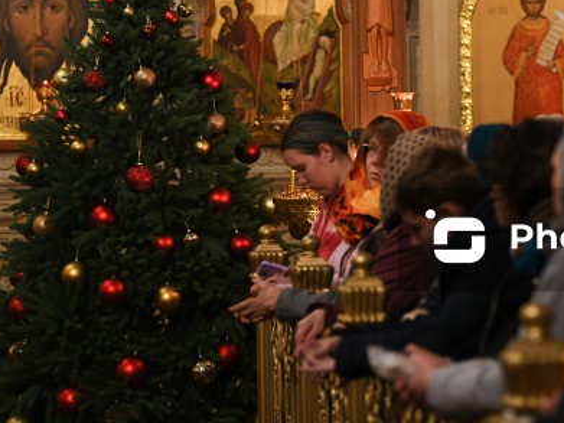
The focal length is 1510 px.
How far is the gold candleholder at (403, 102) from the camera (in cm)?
776.6
